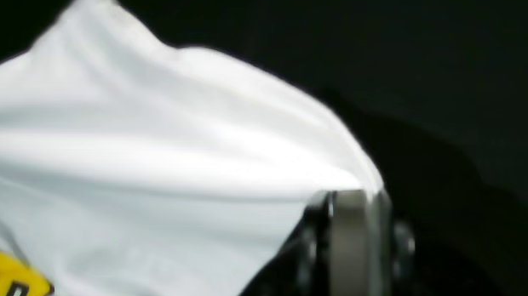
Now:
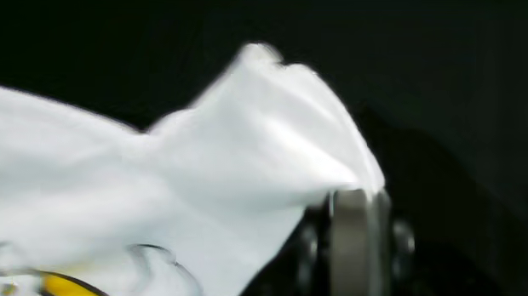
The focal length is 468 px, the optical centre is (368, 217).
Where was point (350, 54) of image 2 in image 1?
[388, 22]
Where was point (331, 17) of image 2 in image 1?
out of view
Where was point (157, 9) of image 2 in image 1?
out of view
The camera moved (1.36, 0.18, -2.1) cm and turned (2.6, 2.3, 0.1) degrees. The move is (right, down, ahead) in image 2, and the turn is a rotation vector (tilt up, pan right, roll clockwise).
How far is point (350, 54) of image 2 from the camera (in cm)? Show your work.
In image 1: (388, 22)
Lens distortion: small
Corrected for the turn = (388, 22) rotated by (-2.6, -2.3, -0.1) degrees = (369, 47)
Disparity in x = 369 - 350 = 19 px
Pixels from centre = 369 - 368 = 1 px
Depth = (focal length · move right - pixels from centre · move ahead) / disparity = (468 · 1.36 - 1 · (-2.1)) / 19 = (636.48 - (-2.1)) / 19 = 638.58 / 19 = 33.6 cm
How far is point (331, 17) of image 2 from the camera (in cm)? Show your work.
In image 1: out of view, so can't triangulate
Depth by eye ≈ 34.7 cm
